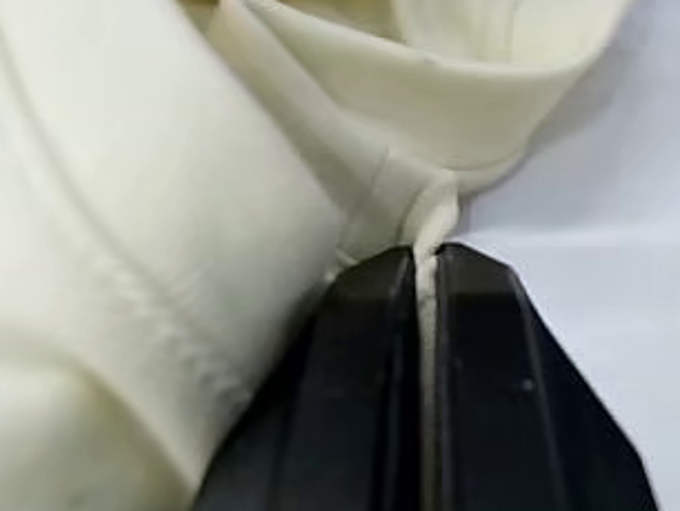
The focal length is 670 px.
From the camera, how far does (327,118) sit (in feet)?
0.311

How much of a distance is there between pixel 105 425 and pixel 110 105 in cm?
3.3

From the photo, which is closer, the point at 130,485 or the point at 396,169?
the point at 130,485

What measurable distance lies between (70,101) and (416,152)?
0.045 metres

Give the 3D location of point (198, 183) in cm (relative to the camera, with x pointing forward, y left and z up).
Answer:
(7.2, 1.4, 0.7)

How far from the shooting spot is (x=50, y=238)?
0.073m

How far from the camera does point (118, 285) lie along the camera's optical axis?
69 millimetres

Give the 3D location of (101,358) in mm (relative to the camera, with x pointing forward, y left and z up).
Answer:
(67, 21, -9)

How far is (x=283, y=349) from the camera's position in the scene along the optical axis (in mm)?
70

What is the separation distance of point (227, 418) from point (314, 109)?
4.6 cm

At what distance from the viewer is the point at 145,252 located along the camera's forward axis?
0.069 m

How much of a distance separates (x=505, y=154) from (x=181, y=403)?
0.198 feet

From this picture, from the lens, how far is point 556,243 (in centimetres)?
9.9

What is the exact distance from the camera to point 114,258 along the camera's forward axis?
6.9 cm

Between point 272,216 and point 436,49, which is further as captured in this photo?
point 436,49

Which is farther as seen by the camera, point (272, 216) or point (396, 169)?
point (396, 169)

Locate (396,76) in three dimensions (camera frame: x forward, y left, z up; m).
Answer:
(0.094, -0.008, 0.025)

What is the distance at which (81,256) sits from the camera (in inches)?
2.78

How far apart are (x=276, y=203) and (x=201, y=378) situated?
0.064ft

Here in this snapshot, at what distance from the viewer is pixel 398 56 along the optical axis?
0.304 ft

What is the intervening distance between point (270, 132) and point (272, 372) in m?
0.026
